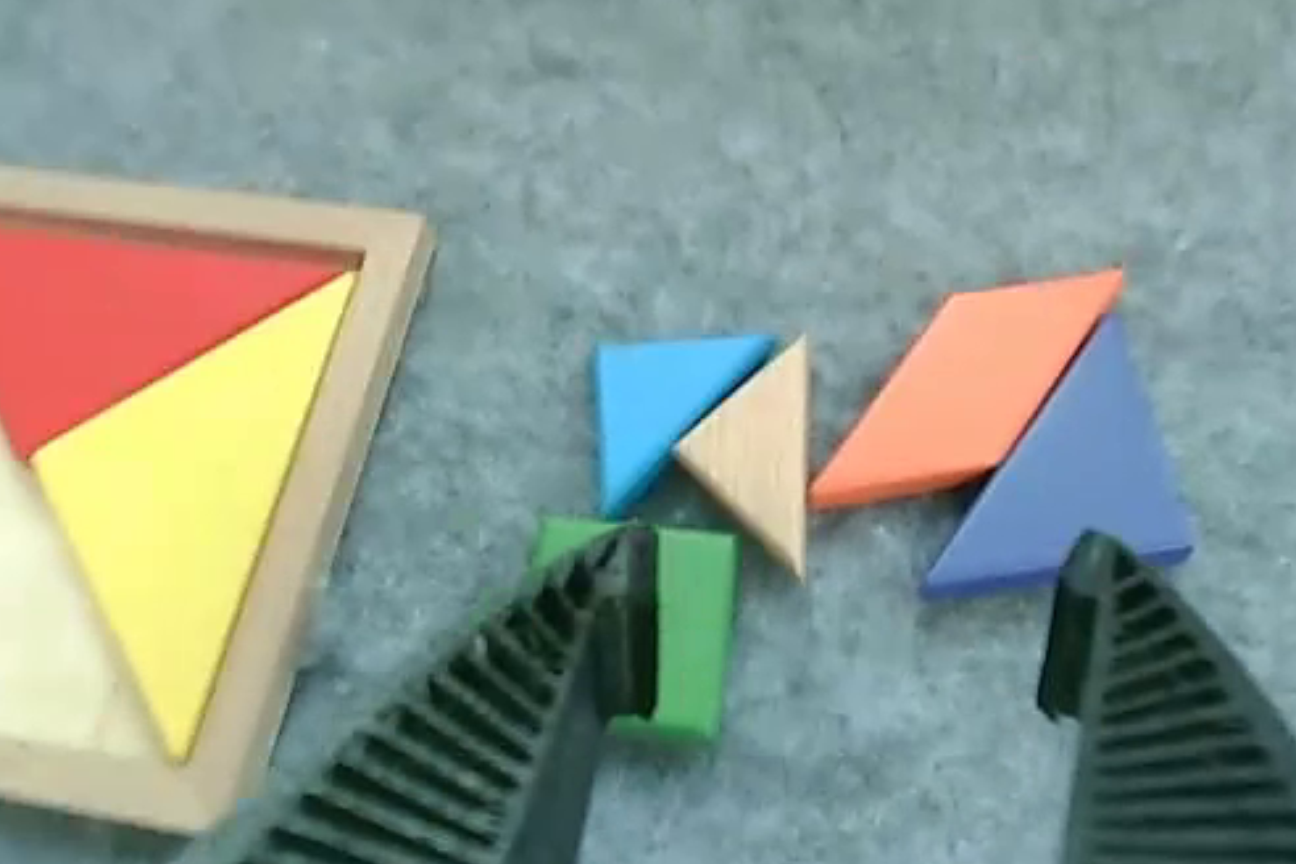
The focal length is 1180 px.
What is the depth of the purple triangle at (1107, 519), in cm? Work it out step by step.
True span ≈ 3.2 cm
Endpoints: (1013, 450), (1170, 566)
Span in pixels = sqrt((1170 - 1013)^2 + (566 - 450)^2) = 195 px
Distance from the camera = focal length * true span / span in pixels = 1180 * 3.2 / 195 = 19.4 cm
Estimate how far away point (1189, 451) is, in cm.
21.5
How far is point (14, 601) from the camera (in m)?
0.21
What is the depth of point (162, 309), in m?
0.23
